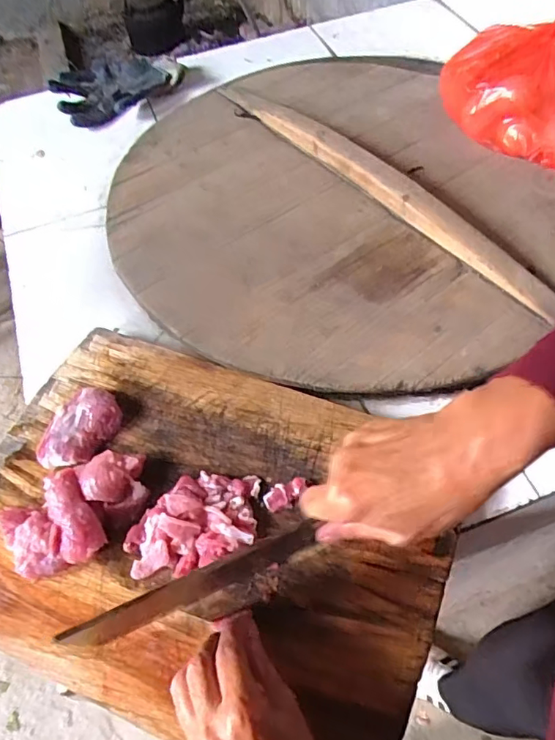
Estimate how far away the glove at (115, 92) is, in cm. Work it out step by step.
Endpoints: (59, 110), (181, 64)
Physical size ~ 19.2 cm
Apparent size = sqrt((181 - 59)**2 + (110 - 64)**2) = 130 px
Focal length ~ 530 px
Distance from the camera = focal length * physical size / apparent size = 530 * 19.2 / 130 = 78.3 cm
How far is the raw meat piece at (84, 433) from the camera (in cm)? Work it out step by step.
Endpoints: (41, 465), (114, 396)
Physical size ~ 8.8 cm
Apparent size = sqrt((114 - 41)**2 + (465 - 396)**2) = 100 px
Distance from the camera = focal length * physical size / apparent size = 530 * 8.8 / 100 = 46.6 cm
